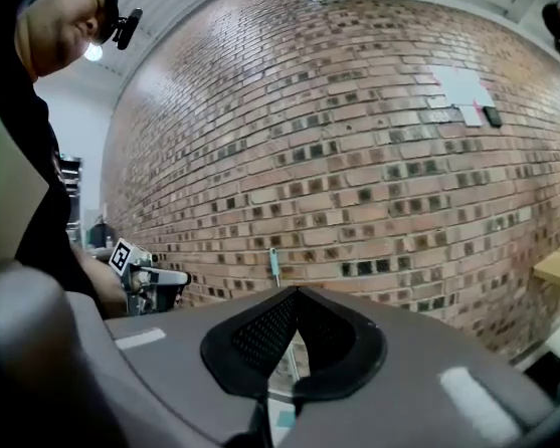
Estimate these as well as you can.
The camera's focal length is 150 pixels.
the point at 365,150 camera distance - 41.6 cm
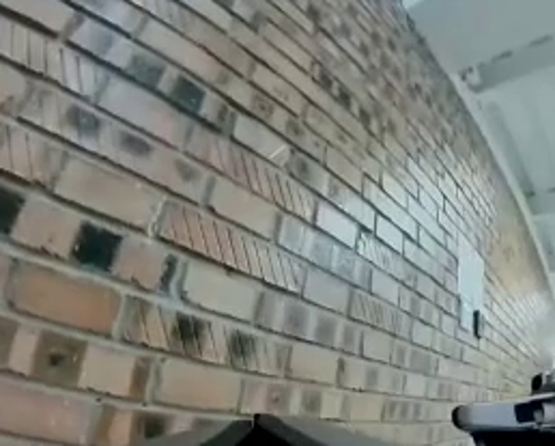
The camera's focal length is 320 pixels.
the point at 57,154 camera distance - 30.3 cm
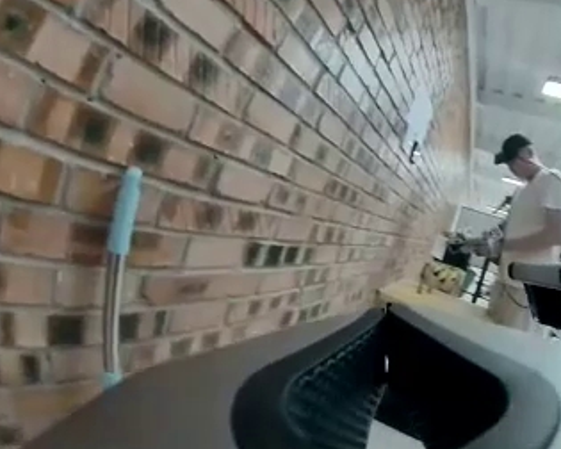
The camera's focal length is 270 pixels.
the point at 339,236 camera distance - 78.1 cm
